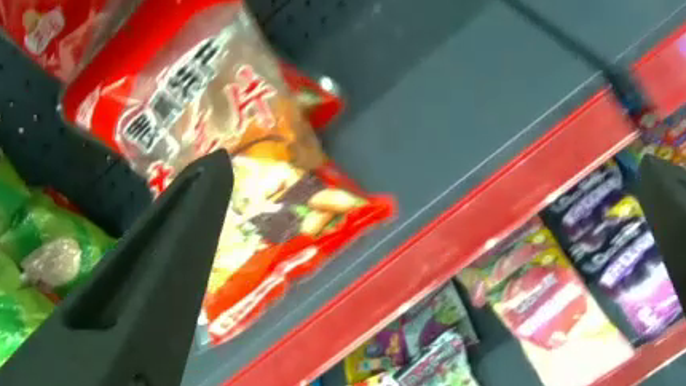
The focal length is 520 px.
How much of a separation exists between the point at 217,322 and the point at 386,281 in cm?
13.7

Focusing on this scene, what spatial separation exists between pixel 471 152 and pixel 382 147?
3.32 inches

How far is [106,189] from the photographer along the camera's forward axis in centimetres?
61.7

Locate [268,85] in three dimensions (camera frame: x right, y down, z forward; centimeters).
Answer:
(-5.3, -7.8, 39.1)

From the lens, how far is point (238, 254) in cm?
38.3

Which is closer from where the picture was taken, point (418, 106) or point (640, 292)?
point (418, 106)

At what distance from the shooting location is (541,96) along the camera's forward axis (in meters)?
0.327

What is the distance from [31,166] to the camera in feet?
1.905

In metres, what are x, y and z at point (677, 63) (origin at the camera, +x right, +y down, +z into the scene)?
(0.200, -0.078, 0.294)

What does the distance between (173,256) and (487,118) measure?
0.289 metres

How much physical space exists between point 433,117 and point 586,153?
0.115 meters

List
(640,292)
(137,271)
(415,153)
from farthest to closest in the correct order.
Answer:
(640,292) → (415,153) → (137,271)

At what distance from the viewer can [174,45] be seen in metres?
0.412

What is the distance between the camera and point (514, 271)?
690 millimetres

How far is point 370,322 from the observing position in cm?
36.6

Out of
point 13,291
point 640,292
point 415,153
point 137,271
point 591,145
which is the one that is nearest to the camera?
point 137,271

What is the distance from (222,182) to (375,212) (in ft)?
0.797

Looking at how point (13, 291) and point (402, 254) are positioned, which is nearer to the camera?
point (402, 254)

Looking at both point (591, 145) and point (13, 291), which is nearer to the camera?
point (591, 145)

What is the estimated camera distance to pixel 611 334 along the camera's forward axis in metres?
0.601

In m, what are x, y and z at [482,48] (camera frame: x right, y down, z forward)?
(0.107, -0.109, 0.390)

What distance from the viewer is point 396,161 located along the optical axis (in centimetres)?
38.7

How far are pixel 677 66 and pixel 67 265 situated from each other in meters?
0.559
